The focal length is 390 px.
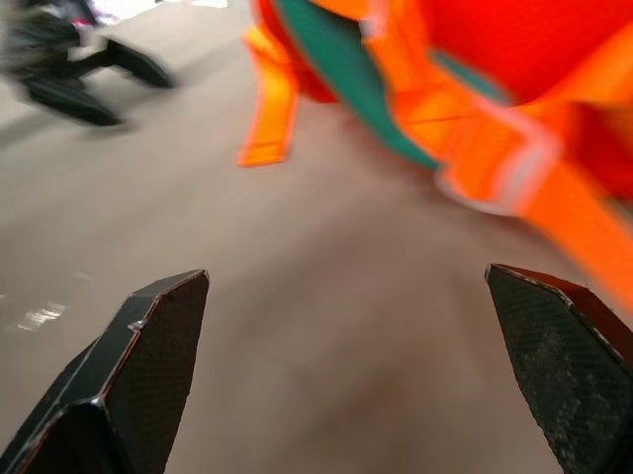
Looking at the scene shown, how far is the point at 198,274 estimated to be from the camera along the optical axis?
0.094m

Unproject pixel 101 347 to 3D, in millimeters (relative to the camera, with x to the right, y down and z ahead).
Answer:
(-34, 18, 63)

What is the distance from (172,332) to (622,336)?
0.257 ft

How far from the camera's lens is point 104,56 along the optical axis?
0.315 metres

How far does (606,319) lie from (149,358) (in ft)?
0.254

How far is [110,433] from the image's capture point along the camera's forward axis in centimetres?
5.7

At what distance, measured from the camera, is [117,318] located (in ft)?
0.228

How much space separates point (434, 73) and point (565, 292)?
10.0 cm

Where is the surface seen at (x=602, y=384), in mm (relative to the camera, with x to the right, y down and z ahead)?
(46, 23, 60)

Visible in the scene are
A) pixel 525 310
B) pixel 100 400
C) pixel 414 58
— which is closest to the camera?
pixel 100 400

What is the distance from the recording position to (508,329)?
0.295 feet

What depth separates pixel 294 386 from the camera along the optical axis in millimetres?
111

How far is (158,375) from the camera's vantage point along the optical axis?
0.069 meters

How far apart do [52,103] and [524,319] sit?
329 millimetres

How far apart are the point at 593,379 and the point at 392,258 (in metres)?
0.084

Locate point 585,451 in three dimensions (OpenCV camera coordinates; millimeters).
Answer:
(45, 35, 63)

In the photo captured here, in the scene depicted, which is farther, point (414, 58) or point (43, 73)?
point (43, 73)

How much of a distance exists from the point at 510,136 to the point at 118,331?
122 millimetres

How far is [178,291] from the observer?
0.081 metres

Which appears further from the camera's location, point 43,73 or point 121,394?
point 43,73

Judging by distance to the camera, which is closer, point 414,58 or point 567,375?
point 567,375

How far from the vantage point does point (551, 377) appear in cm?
7.3

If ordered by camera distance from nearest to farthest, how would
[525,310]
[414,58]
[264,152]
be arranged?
[525,310] → [414,58] → [264,152]
